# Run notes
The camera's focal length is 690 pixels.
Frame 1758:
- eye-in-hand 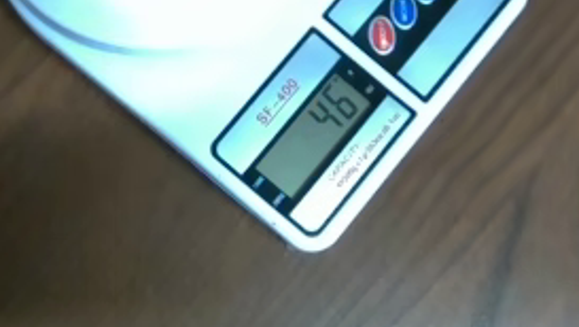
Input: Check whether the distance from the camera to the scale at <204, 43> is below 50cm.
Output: yep
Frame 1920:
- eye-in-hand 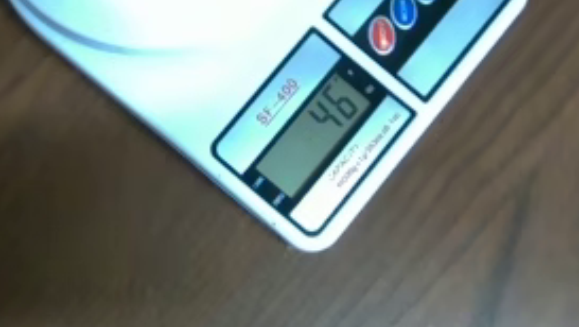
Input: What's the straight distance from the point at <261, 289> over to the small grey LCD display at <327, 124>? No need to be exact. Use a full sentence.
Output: The small grey LCD display at <327, 124> lies at a distance from the point at <261, 289> of about 7cm.
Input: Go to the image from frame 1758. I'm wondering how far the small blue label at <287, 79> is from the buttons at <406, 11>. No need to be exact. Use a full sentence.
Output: The distance separating the buttons at <406, 11> and the small blue label at <287, 79> is roughly 6cm.
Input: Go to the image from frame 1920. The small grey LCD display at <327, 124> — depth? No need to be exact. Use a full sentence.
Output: The camera sees the small grey LCD display at <327, 124> at a depth of 28cm.
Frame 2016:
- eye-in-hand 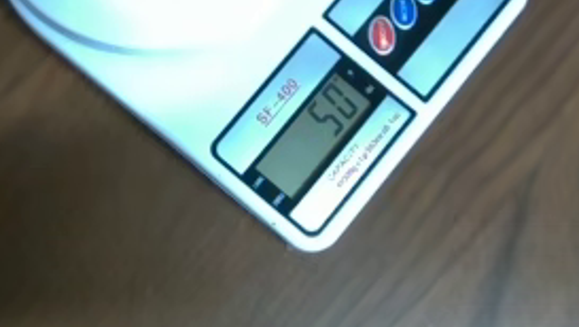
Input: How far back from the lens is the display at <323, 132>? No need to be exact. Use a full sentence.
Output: The display at <323, 132> has a depth from the camera of 28cm.
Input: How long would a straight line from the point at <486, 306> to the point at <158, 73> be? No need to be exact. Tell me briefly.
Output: Straight-line distance, the point at <486, 306> to the point at <158, 73>: 16cm.
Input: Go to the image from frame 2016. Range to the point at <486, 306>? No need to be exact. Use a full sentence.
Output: The estimated depth of the point at <486, 306> from the camera is 29cm.
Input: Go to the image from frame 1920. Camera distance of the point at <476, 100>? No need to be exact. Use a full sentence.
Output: The distance from the camera to the point at <476, 100> comes out to 31cm.
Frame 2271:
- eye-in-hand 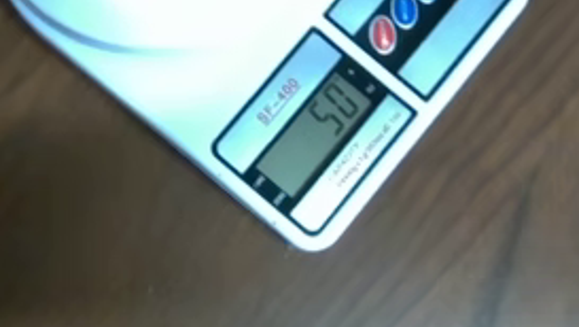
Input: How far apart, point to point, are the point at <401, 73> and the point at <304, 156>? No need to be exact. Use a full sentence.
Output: In the real scene, the point at <401, 73> and the point at <304, 156> are separated by 5cm, point to point.
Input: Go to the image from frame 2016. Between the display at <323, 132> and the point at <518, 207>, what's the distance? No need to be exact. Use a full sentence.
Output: Between the display at <323, 132> and the point at <518, 207>, the distance is 9cm.
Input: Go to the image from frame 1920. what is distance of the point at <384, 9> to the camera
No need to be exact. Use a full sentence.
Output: The point at <384, 9> appears at a camera distance of 29cm.
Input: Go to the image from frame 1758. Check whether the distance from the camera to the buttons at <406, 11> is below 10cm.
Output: nope
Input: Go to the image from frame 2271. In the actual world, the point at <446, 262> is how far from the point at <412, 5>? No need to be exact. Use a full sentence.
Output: In the real scene, the point at <446, 262> and the point at <412, 5> are separated by 11cm, point to point.
